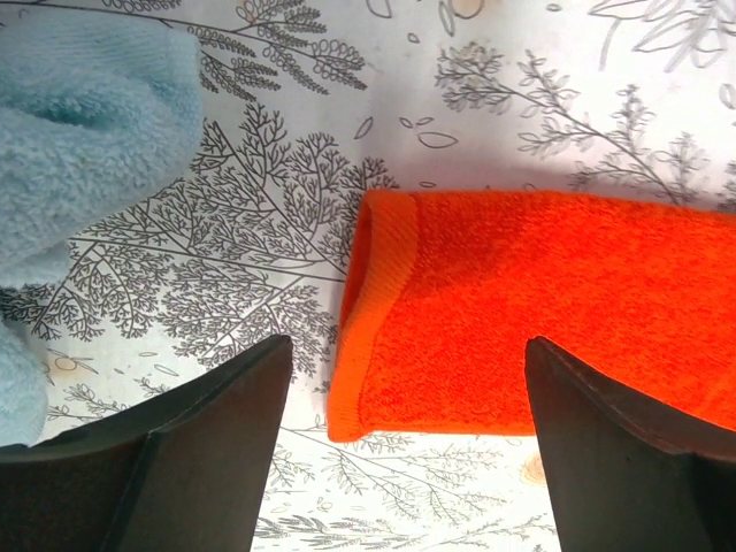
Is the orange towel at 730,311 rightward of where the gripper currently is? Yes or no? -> yes
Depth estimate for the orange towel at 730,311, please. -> about 0.180 m
